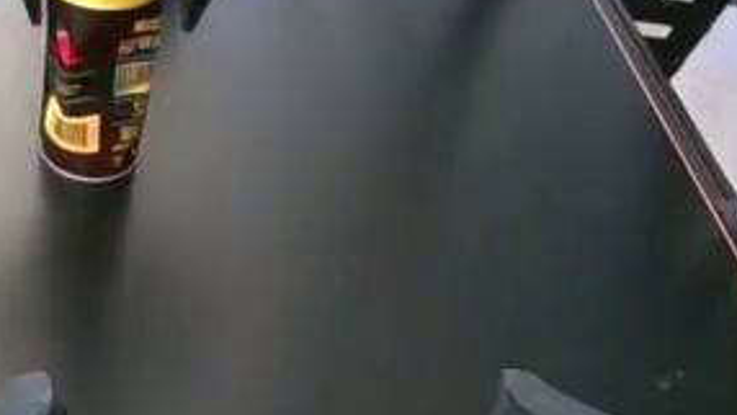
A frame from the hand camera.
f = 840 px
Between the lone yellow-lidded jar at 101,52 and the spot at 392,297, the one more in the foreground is the lone yellow-lidded jar at 101,52.
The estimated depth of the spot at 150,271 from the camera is 14.1in.
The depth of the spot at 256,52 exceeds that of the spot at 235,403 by 6.5in.
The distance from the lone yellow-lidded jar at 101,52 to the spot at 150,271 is 3.8in.
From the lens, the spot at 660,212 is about 19.8in away.
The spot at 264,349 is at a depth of 13.8in.
